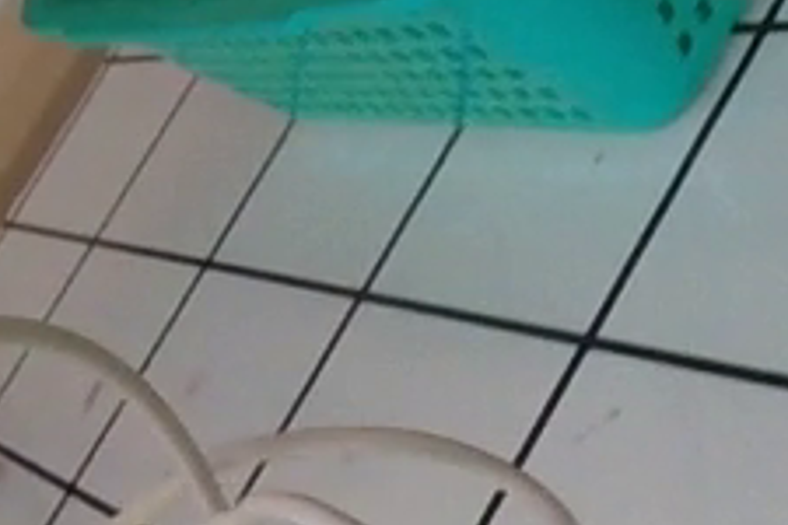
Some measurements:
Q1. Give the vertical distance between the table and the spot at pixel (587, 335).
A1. 0 millimetres.

